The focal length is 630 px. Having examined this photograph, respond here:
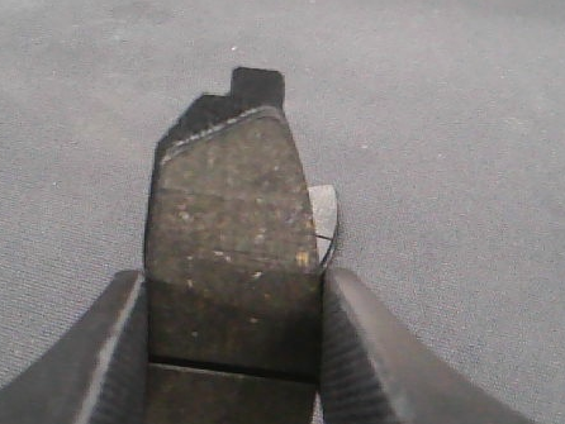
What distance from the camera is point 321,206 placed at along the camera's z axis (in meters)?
0.427

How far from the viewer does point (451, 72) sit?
564 millimetres

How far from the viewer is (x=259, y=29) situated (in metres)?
0.613

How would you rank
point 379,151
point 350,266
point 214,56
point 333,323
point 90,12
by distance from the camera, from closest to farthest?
point 333,323
point 350,266
point 379,151
point 214,56
point 90,12

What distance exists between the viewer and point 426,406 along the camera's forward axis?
0.076 m

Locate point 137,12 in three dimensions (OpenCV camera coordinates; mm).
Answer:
(-153, -211, 636)

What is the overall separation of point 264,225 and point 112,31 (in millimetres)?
554

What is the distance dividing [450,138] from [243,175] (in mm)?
413

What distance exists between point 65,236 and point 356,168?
0.711 ft

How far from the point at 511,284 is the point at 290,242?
32.3 cm

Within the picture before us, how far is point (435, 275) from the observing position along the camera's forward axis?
0.408 m

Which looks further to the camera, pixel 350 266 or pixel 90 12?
pixel 90 12

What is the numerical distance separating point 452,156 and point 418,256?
10.6 cm

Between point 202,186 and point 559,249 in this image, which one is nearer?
point 202,186

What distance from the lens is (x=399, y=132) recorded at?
0.505 meters

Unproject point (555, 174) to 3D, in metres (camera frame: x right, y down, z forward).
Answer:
(0.198, -0.029, 0.474)

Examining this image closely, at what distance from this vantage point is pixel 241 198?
115mm

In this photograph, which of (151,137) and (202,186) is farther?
(151,137)

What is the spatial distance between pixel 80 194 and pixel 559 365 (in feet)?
1.068

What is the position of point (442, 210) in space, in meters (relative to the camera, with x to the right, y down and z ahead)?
(0.111, -0.001, 0.446)

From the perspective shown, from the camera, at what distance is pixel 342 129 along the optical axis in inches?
19.92

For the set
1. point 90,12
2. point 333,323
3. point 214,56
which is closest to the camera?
point 333,323

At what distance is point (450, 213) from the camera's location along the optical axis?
0.444 metres
